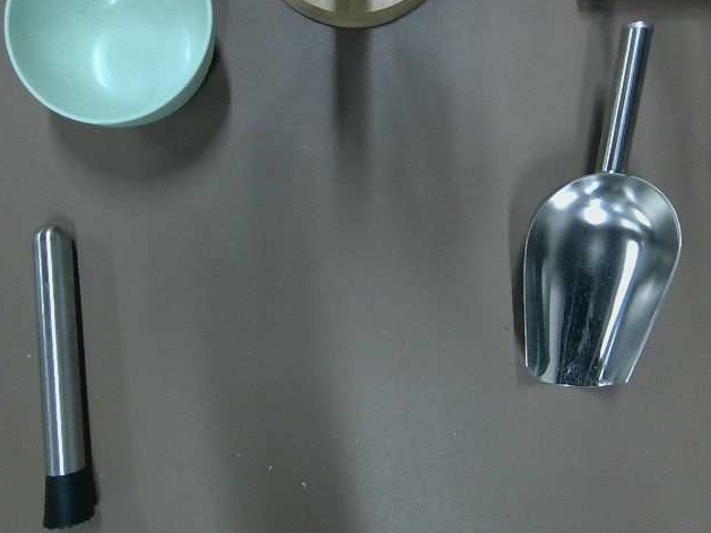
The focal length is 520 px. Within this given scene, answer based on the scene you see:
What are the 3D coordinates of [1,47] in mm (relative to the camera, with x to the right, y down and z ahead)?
(-265, -164, 390)

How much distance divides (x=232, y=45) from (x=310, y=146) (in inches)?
3.71

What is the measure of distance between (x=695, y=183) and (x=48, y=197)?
1.533ft

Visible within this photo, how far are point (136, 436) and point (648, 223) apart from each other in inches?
14.86

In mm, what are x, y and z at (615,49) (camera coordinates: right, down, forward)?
(186, -156, 372)

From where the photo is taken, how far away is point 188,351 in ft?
1.24

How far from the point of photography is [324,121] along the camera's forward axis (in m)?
0.38

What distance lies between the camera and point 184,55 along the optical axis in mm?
378

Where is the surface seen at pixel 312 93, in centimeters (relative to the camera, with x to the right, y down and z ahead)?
(-3.1, -12.6, 38.0)

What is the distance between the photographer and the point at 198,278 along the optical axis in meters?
0.38

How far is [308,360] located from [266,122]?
17.6cm

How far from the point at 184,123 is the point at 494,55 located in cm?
23.0

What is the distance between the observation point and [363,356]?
37.4cm

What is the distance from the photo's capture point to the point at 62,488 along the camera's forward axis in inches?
14.02

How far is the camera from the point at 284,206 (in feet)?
1.24

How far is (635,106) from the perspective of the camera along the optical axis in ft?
1.06

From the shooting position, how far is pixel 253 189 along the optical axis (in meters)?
0.38

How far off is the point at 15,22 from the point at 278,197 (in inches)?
7.88
